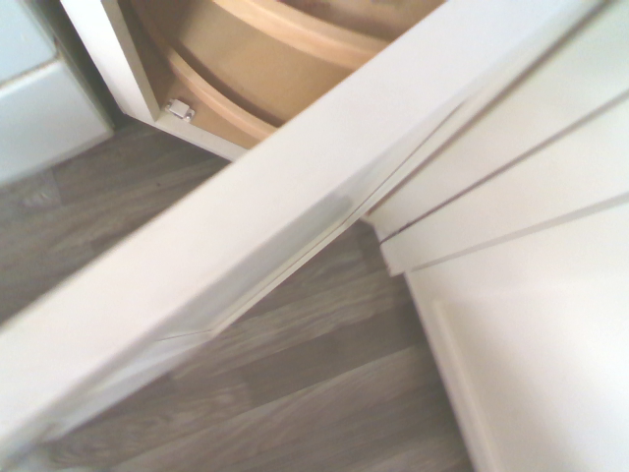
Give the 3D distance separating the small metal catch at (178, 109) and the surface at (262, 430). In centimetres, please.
48.3cm
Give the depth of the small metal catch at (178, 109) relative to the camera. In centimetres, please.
83.2cm
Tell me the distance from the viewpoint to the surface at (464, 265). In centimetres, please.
67.7cm
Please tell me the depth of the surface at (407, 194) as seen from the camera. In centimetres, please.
74.6cm
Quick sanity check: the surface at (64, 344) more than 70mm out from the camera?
yes
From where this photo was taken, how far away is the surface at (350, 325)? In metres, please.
0.925m
